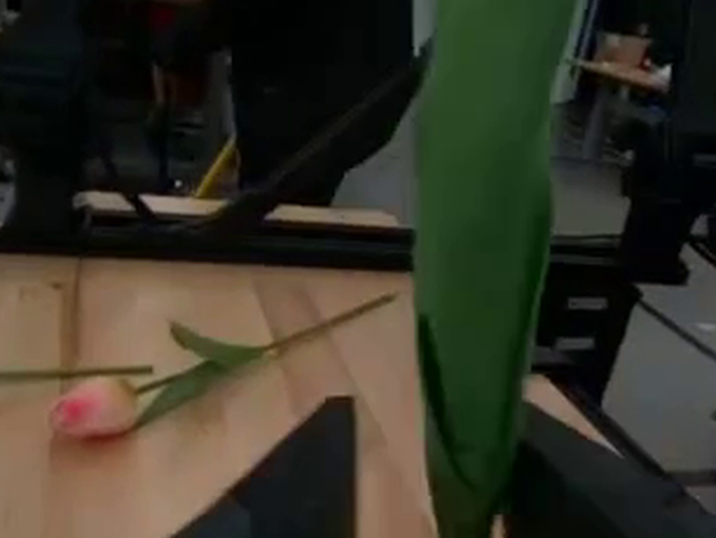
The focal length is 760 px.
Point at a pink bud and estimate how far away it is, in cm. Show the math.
Location: (94, 412)
Opposite edges: (52, 408), (136, 408)
Span in pixels = 136 − 52 = 84 px
Real span ≈ 4.2 cm
Distance from the camera = focal length × real span / span in pixels = 760 × 4.2 / 84 = 38.0 cm
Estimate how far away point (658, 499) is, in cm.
7.4
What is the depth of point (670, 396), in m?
2.473
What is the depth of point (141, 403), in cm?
44.2
